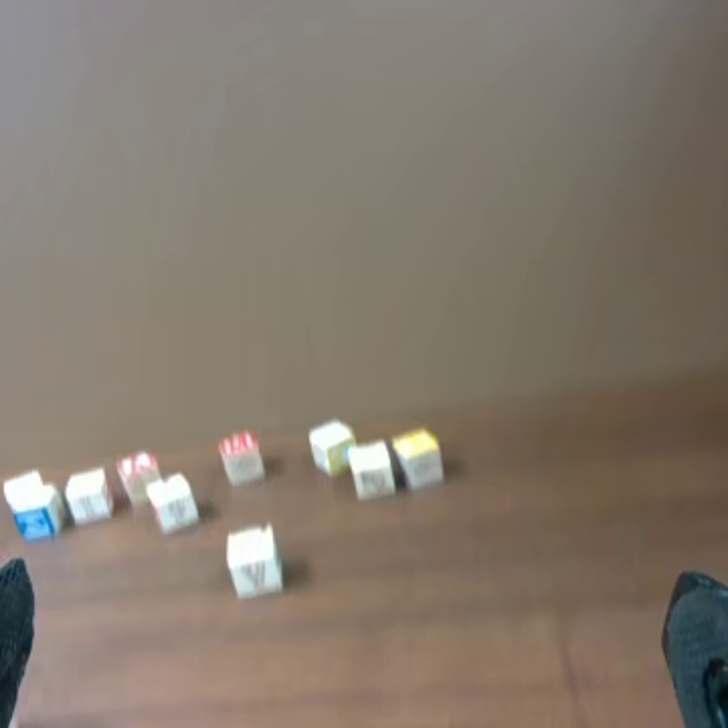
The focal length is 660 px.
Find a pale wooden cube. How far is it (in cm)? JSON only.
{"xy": [174, 504], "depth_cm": 52.3}
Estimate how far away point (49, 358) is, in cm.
65.0
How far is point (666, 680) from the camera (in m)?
0.320
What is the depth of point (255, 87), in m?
0.554
